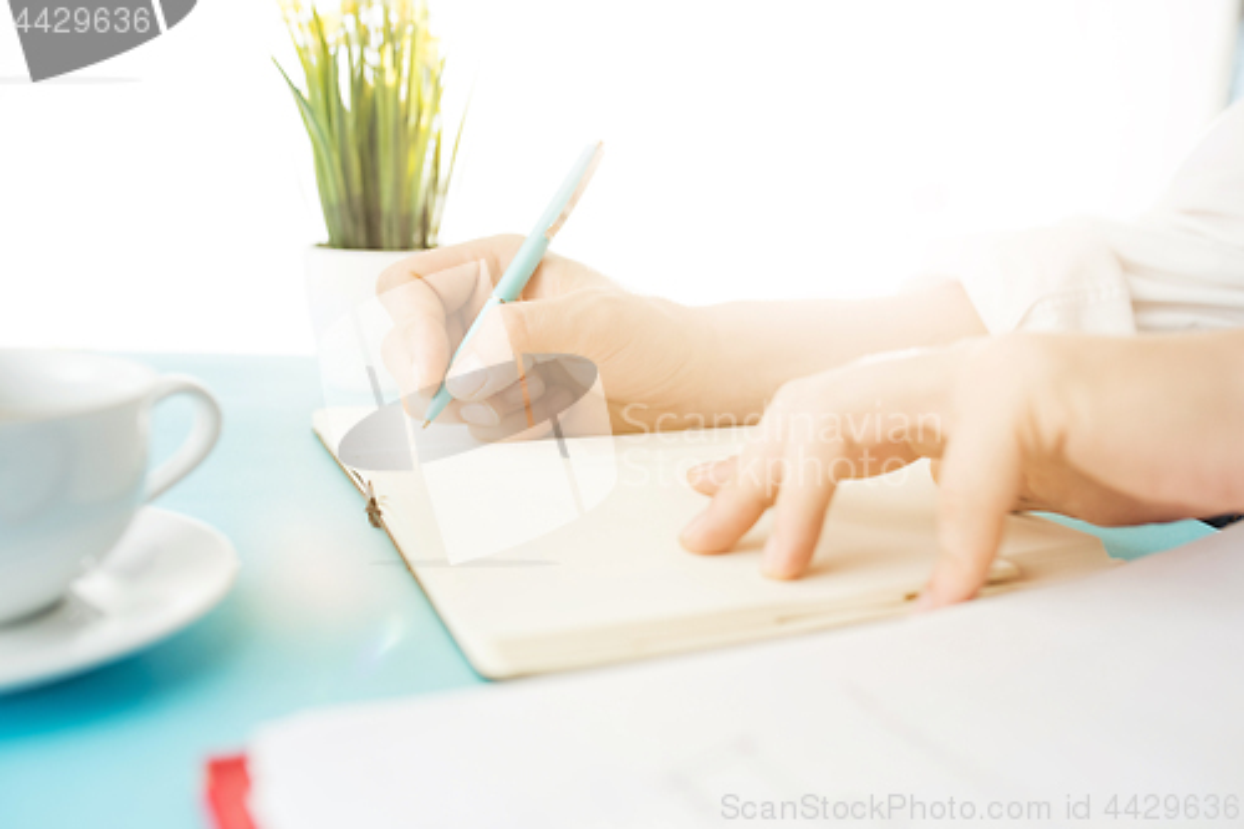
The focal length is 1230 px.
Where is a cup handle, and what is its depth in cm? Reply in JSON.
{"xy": [195, 439], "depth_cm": 38.5}
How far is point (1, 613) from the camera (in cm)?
32.1
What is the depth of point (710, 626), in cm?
34.9
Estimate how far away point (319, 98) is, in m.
0.69
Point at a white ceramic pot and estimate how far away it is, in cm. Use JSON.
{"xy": [349, 327], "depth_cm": 62.8}
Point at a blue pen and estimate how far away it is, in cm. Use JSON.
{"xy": [528, 257], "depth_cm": 57.8}
